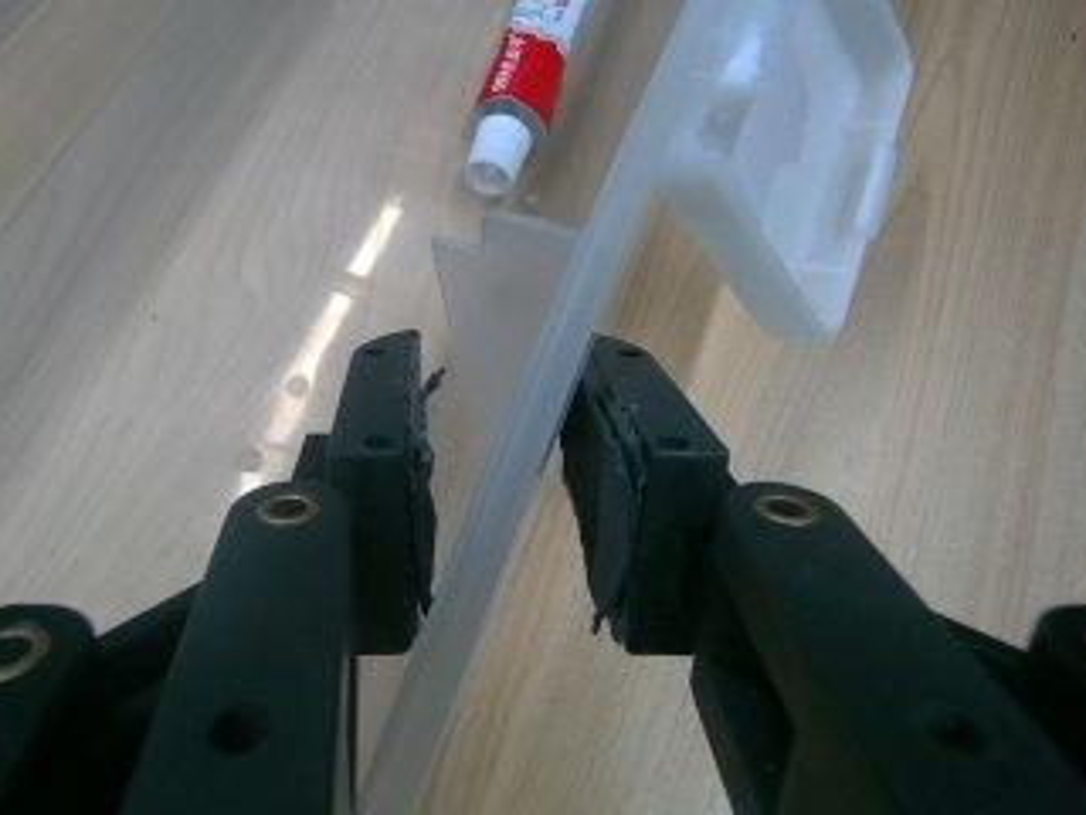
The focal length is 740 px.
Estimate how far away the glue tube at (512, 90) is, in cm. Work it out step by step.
True size ≈ 2.0 cm
Endpoints: (483, 81), (554, 103)
Apparent size = √((554 - 483)² + (103 - 81)²) = 74 px
Depth = focal length × true size / apparent size = 740 × 2.0 / 74 = 20.0 cm
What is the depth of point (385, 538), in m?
0.082
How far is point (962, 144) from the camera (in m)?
0.201
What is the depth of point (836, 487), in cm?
16.8
